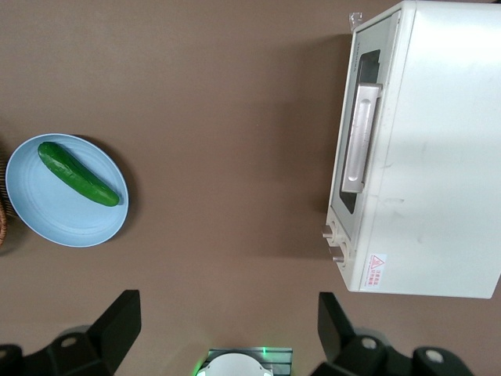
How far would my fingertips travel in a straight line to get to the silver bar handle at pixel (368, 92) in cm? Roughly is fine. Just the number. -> 29
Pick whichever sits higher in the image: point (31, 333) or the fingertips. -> the fingertips
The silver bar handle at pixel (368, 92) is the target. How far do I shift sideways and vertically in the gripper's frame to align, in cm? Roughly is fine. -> right by 14, then up by 14
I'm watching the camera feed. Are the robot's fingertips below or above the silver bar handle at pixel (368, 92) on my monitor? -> below
